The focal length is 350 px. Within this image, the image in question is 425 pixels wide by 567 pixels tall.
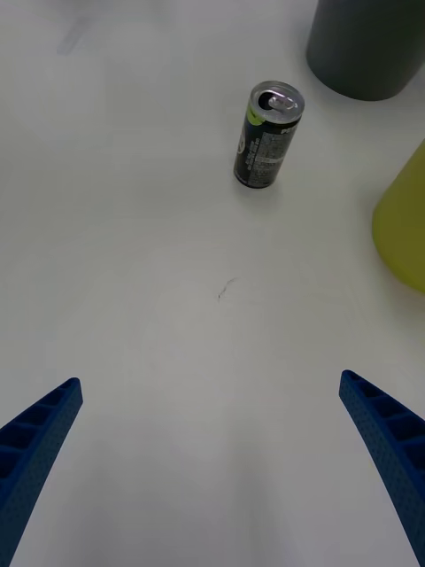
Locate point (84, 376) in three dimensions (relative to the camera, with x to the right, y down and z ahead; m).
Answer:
(-0.108, 0.078, 0.301)

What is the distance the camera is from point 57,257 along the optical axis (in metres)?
0.338

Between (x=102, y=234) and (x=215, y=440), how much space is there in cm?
22.5

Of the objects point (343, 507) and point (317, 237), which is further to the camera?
point (317, 237)

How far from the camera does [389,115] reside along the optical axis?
47.2 cm

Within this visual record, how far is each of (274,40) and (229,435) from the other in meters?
0.538

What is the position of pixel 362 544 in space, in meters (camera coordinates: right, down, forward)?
(0.128, 0.215, 0.286)

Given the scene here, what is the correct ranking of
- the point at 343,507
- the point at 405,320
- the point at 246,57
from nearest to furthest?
the point at 343,507 → the point at 405,320 → the point at 246,57

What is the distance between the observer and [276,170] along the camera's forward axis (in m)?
0.379

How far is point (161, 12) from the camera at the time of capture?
0.494 metres

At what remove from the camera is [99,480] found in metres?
0.274

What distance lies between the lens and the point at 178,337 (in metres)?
0.326

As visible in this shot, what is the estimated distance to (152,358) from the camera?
0.315 metres

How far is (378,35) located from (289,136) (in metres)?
0.201

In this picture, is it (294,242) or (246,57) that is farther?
(246,57)

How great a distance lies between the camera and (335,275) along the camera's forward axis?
375 millimetres

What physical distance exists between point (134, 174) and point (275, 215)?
164mm

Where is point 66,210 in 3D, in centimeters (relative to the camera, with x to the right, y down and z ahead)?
(-14.7, -7.8, 35.8)

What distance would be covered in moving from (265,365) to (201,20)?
497 millimetres

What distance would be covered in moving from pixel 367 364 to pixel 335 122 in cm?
31.6

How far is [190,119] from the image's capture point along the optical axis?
42.8 cm

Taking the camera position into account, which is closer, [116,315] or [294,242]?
[116,315]

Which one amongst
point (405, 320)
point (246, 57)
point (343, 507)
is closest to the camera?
point (343, 507)
